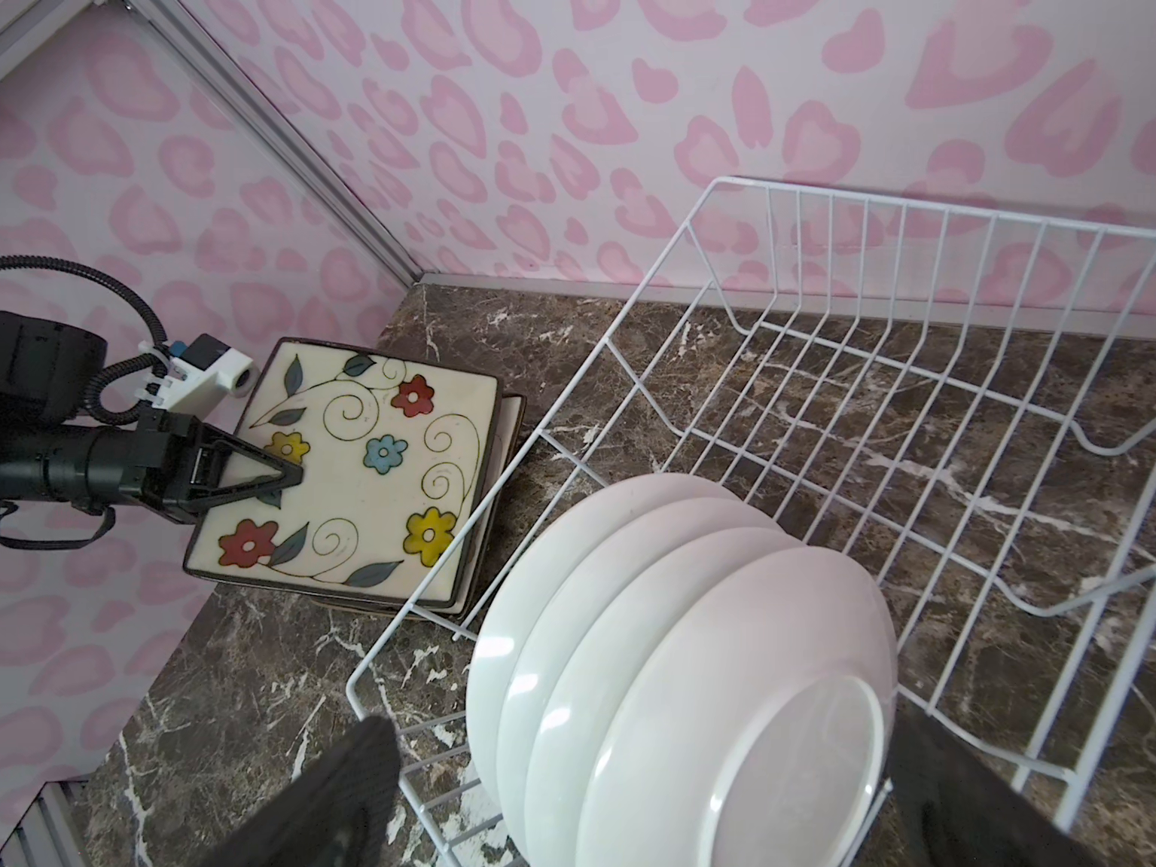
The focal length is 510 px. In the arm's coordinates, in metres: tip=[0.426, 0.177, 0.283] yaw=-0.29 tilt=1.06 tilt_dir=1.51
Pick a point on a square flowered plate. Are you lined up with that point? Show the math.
Square flowered plate: at (385, 425)
Going straight down, the gripper lands at: (760, 763)
Gap right in the image ≈ -0.326 m
Gap up in the image ≈ 0.257 m
Image right, in the arm's axes = (cos(yaw), sin(yaw)) = (cos(-0.29), sin(-0.29)) = (0.958, -0.286)
Image up, in the arm's axes = (-sin(yaw), cos(yaw)) = (0.286, 0.958)
Move = gap right × image right + gap up × image up = -0.326 × (0.958, -0.286) + 0.257 × (0.286, 0.958) = (-0.239, 0.339) m
Goal = tip + move = (0.426, 0.177) + (-0.239, 0.339) = (0.187, 0.516) m
Distance to move = √((-0.239)² + 0.339²) = 0.415 m
Lined up (within 0.02 m)? 0.415 ≥ 0.02, so no
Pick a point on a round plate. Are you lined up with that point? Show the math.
Round plate: at (651, 604)
Going straight down, the gripper lands at: (760, 763)
Gap right in the image ≈ -0.033 m
Gap up in the image ≈ 0.052 m
Image right, in the arm's axes = (cos(yaw), sin(yaw)) = (cos(-0.29), sin(-0.29)) = (0.958, -0.286)
Image up, in the arm's axes = (-sin(yaw), cos(yaw)) = (0.286, 0.958)
Move = gap right × image right + gap up × image up = -0.033 × (0.958, -0.286) + 0.052 × (0.286, 0.958) = (-0.017, 0.059) m
Goal = tip + move = (0.426, 0.177) + (-0.017, 0.059) = (0.409, 0.236) m
Distance to move = √((-0.017)² + 0.059²) = 0.061 m
Lined up (within 0.02 m)? 0.061 ≥ 0.02, so no
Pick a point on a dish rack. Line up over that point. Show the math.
Dish rack: at (897, 403)
Going straight down, the gripper lands at: (760, 763)
Gap right in the image ≈ 0.103 m
Gap up in the image ≈ 0.230 m
Image right, in the arm's axes = (cos(yaw), sin(yaw)) = (cos(-0.29), sin(-0.29)) = (0.958, -0.286)
Image up, in the arm's axes = (-sin(yaw), cos(yaw)) = (0.286, 0.958)
Move = gap right × image right + gap up × image up = 0.103 × (0.958, -0.286) + 0.230 × (0.286, 0.958) = (0.164, 0.191) m
Goal = tip + move = (0.426, 0.177) + (0.164, 0.191) = (0.590, 0.368) m
Distance to move = √(0.164² + 0.191²) = 0.252 m
Lined up before the move (within 0.02 m)? 0.252 ≥ 0.02, so no
